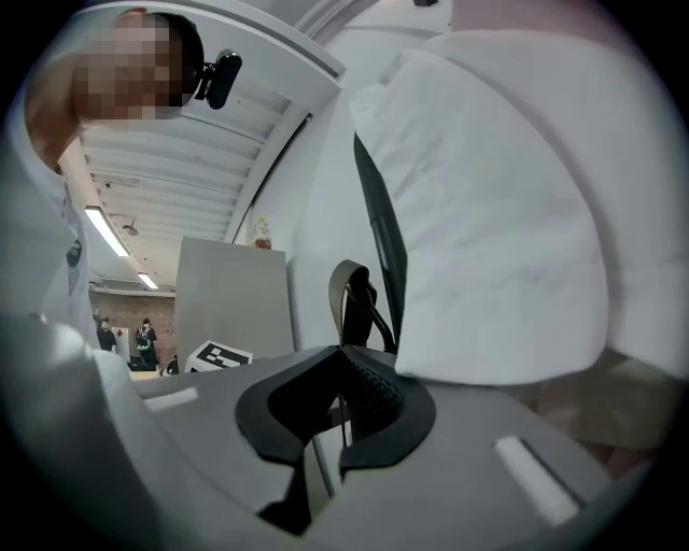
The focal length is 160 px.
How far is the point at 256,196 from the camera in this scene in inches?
52.04

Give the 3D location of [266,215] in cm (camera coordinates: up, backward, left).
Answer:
(39.7, -104.3, 55.2)

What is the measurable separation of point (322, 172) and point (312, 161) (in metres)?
0.141

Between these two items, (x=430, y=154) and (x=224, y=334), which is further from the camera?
(x=224, y=334)

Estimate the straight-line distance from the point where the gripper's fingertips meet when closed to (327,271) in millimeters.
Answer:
420

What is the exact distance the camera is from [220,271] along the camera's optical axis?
1.519ft

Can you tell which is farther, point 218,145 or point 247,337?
point 218,145

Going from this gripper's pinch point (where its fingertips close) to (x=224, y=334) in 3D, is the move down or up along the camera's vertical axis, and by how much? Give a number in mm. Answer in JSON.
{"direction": "down", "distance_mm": 141}

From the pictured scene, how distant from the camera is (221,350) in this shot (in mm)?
170

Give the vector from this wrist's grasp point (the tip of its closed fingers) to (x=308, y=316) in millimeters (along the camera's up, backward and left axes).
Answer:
(-109, -464, 126)

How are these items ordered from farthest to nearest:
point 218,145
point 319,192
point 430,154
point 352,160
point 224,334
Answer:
point 218,145 → point 319,192 → point 352,160 → point 224,334 → point 430,154

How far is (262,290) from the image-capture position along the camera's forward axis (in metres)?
0.553

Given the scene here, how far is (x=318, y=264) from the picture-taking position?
56.0 centimetres

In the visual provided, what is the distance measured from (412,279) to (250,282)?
0.590 metres

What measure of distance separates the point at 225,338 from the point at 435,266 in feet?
1.920

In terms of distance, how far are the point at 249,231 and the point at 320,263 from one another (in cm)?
117.7

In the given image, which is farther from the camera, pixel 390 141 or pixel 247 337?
pixel 247 337

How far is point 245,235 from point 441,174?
173.0 centimetres

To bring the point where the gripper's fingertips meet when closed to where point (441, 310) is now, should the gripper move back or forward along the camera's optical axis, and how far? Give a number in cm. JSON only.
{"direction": "back", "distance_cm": 5.2}

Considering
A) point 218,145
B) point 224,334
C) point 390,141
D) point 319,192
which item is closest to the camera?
point 390,141

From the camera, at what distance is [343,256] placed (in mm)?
478

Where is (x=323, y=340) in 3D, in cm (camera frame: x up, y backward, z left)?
(-22.1, -50.0, 7.0)

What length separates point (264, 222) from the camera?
0.666 metres

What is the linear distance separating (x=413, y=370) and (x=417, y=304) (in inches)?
1.28

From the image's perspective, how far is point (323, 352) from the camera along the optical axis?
0.318 feet

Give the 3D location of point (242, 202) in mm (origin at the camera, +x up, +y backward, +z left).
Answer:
(694, -1397, 1022)

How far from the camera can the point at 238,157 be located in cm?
105.2
